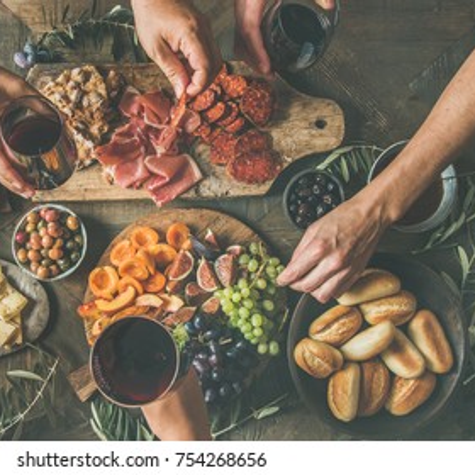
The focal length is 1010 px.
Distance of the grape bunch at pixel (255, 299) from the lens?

Approximately 1402 mm.

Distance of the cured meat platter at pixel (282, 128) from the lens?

Approximately 1450 mm.

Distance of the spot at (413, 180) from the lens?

Approximately 1319 mm.

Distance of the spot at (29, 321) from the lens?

Approximately 1450 mm.

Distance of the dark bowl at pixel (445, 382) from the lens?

Approximately 1369 mm.

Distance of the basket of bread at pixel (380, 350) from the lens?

Approximately 1354 mm.

